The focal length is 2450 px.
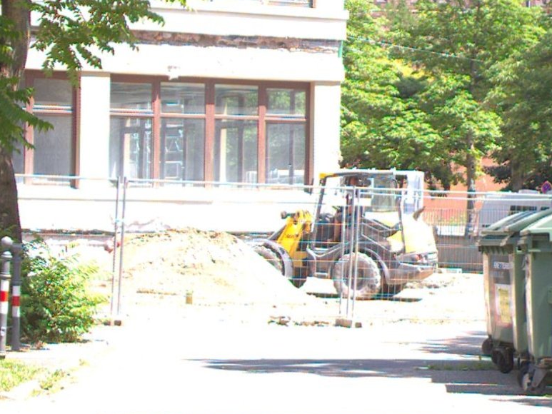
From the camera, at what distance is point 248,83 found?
56519 mm

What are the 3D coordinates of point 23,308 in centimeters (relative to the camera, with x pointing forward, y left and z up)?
(2171, 224, -89)

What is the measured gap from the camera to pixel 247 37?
182 ft

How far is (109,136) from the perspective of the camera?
54.0 metres

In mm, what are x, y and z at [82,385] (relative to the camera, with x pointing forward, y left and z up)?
(18921, 1496, -1367)

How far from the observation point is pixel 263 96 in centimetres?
6075

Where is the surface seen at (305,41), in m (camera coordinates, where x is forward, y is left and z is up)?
(56.34, -0.68, 3.77)

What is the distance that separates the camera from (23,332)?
24.6 meters

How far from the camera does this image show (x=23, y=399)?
17116mm

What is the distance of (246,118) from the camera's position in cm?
5595

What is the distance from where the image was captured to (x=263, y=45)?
55.8 m

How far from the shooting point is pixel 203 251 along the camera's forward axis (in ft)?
147
